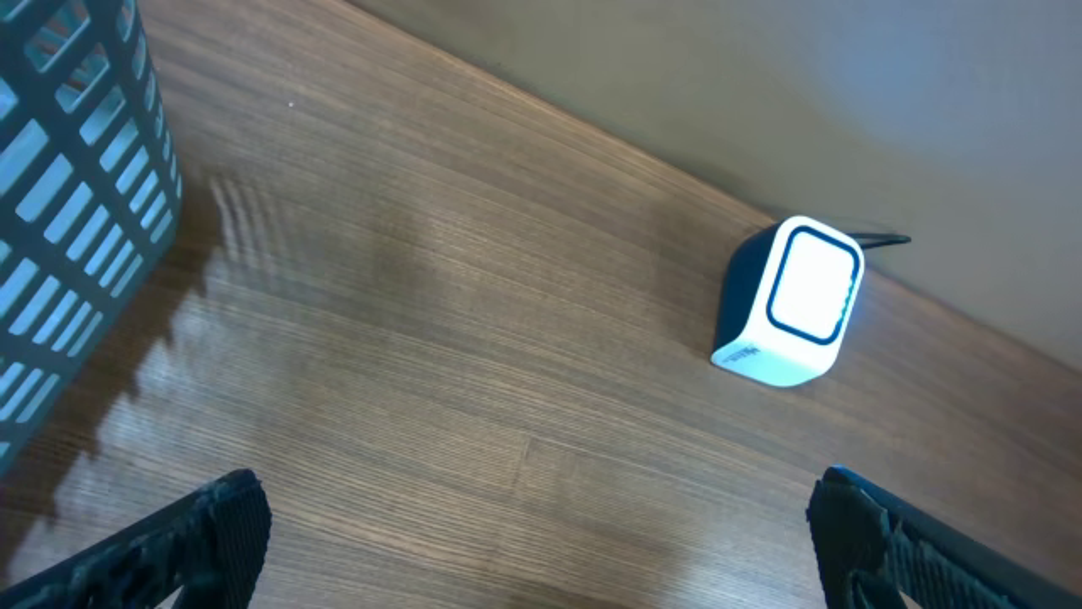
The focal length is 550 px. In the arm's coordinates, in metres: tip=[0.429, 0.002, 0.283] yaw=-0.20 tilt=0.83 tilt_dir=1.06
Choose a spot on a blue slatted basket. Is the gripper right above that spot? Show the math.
Blue slatted basket: pixel (88, 159)
Going straight down, the gripper lands at: (394, 489)
Offset right in the image ≈ -0.146 m
Offset up in the image ≈ 0.126 m
Image right, in the arm's axes = (cos(yaw), sin(yaw)) = (cos(-0.20), sin(-0.20)) = (0.980, -0.199)
Image up, in the arm's axes = (-sin(yaw), cos(yaw)) = (0.199, 0.980)
Move = offset right × image right + offset up × image up = -0.146 × (0.980, -0.199) + 0.126 × (0.199, 0.980) = (-0.118, 0.153) m
Goal = tip + move = (0.429, 0.002) + (-0.118, 0.153) = (0.311, 0.155) m
Distance to move = √((-0.118)² + 0.153²) = 0.193 m
Lined up (within 0.02 m)? 0.193 ≥ 0.02, so no
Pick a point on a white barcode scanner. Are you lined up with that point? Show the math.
White barcode scanner: pixel (795, 276)
Going straight down, the gripper lands at: (394, 489)
Offset right in the image ≈ 0.283 m
Offset up in the image ≈ 0.161 m
Image right, in the arm's axes = (cos(yaw), sin(yaw)) = (cos(-0.20), sin(-0.20)) = (0.980, -0.199)
Image up, in the arm's axes = (-sin(yaw), cos(yaw)) = (0.199, 0.980)
Move = offset right × image right + offset up × image up = 0.283 × (0.980, -0.199) + 0.161 × (0.199, 0.980) = (0.309, 0.101) m
Goal = tip + move = (0.429, 0.002) + (0.309, 0.101) = (0.738, 0.103) m
Distance to move = √(0.309² + 0.101²) = 0.325 m
Lined up (within 0.02 m)? 0.325 ≥ 0.02, so no
